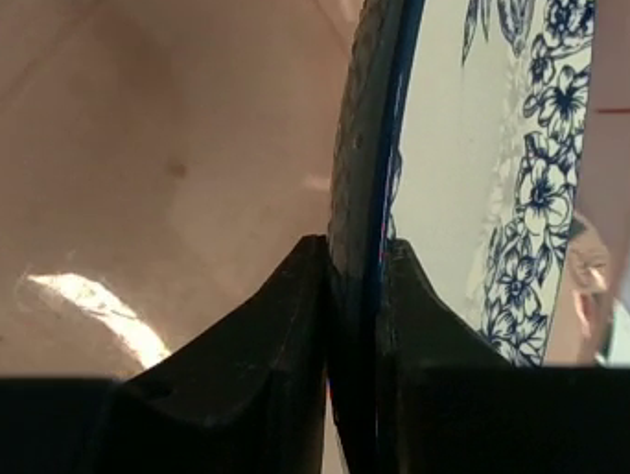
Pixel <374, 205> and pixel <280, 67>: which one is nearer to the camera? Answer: pixel <374, 205>
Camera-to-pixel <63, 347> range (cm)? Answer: 35.8 centimeters
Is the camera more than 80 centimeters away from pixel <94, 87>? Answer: no
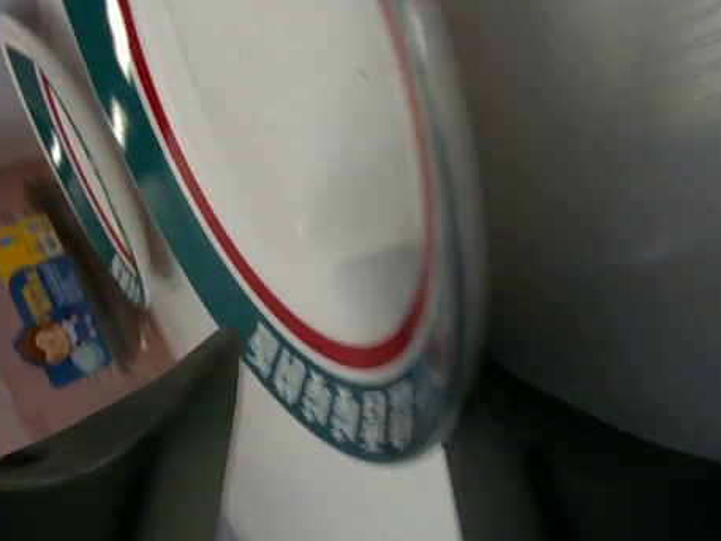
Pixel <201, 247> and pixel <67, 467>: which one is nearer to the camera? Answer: pixel <67, 467>
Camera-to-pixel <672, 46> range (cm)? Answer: 7.3 centimeters
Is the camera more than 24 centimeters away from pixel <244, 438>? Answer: yes
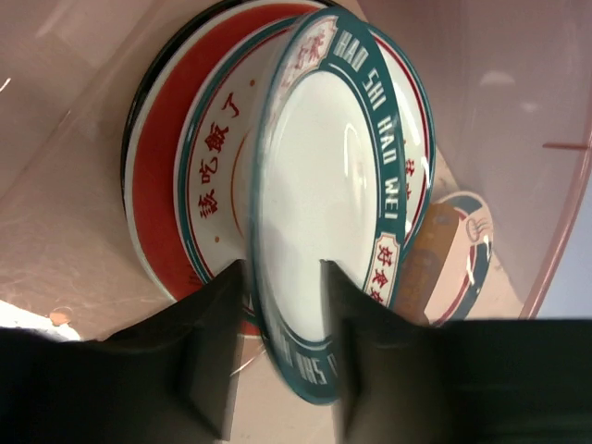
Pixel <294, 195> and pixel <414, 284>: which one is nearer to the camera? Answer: pixel <294, 195>
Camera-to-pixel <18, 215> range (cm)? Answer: 18.5 centimeters
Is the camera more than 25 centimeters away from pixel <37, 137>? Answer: no
